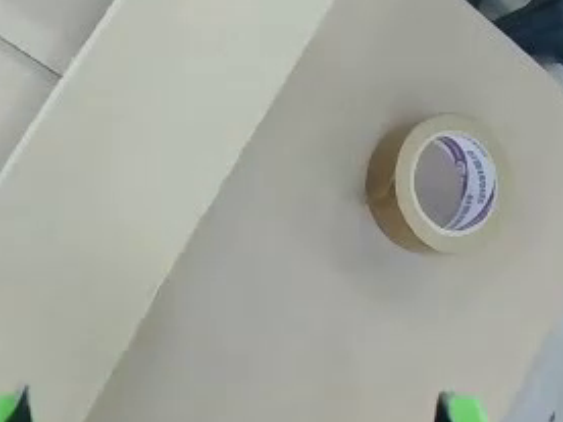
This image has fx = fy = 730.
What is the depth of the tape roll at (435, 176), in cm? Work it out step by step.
Actual size ≈ 10.2 cm
Edges: (434, 117), (434, 249)
Size in the image = 249 - 117 = 132 px
Depth = focal length * actual size / size in the image = 730 * 10.2 / 132 = 56.4 cm
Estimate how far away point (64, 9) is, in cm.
52.9
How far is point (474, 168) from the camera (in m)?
0.575
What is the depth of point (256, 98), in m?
0.387
